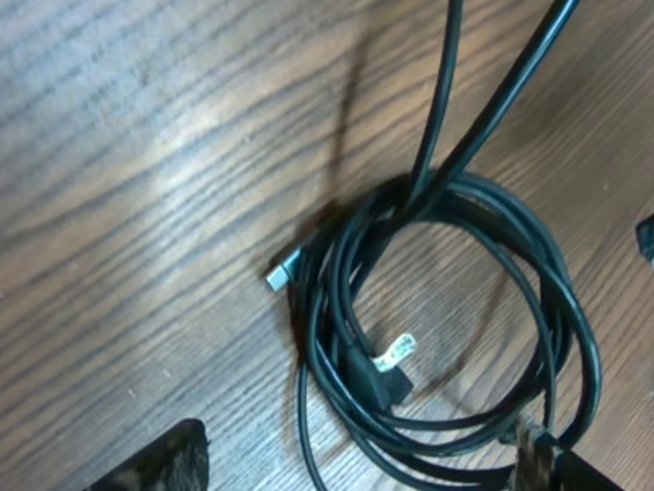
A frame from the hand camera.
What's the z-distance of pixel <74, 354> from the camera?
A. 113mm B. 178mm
B

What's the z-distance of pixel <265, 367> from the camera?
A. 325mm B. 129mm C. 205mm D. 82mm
C

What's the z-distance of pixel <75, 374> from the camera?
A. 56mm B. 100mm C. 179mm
C

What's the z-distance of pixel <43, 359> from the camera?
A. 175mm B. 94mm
A

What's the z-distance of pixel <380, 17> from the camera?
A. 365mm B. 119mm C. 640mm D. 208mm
D

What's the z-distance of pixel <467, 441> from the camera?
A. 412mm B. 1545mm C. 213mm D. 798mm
C

